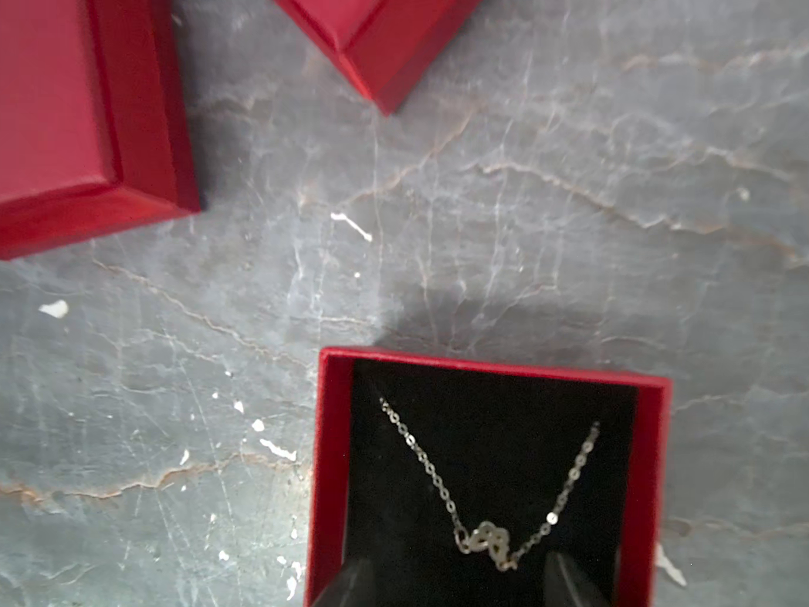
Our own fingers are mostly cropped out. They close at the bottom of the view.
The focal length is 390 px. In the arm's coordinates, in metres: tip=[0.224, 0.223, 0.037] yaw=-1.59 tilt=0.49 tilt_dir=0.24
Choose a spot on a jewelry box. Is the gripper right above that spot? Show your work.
Jewelry box: pixel (334, 458)
Spot straight below the gripper: (472, 529)
Offset right in the picture ≈ -0.039 m
Offset up in the picture ≈ 0.021 m
Picture right, in the arm's axes = (cos(yaw), sin(yaw)) = (cos(-1.59), sin(-1.59)) = (-0.019, -1.000)
Picture up, in the arm's axes = (-sin(yaw), cos(yaw)) = (1.000, -0.019)
Move = offset right · picture right + offset up · picture up = -0.039 · (-0.019, -1.000) + 0.021 · (1.000, -0.019) = (0.022, 0.039) m
Goal = tip + move = (0.224, 0.223) + (0.022, 0.039) = (0.246, 0.262) m
Length of the move = √(0.022² + 0.039²) = 0.045 m
Lined up (within 0.02 m)? 0.045 ≥ 0.02, so no
